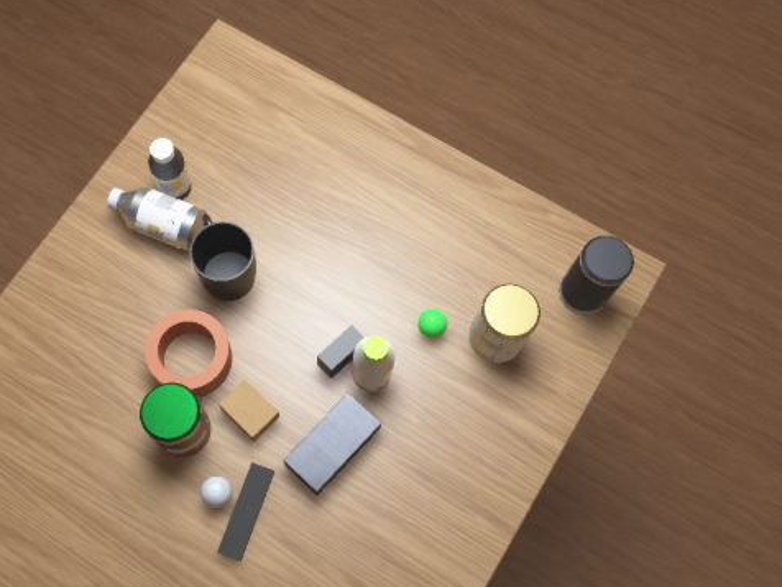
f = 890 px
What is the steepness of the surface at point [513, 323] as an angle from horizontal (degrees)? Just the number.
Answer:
0
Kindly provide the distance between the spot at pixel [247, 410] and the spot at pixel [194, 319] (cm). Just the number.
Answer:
14
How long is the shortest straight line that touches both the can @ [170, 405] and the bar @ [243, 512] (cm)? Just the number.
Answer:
7
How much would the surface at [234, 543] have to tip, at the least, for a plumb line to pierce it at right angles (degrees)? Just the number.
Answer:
1
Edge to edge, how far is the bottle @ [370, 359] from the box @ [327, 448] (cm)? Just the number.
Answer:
2
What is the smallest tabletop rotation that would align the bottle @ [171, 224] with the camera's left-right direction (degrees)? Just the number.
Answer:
21
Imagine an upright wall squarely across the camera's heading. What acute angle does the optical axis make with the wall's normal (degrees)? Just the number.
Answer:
69
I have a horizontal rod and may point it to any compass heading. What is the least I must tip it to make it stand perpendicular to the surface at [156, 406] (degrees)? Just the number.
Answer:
90
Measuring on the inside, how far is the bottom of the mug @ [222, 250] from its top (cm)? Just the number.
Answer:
8
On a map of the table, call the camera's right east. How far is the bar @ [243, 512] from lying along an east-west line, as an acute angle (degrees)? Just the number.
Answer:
72
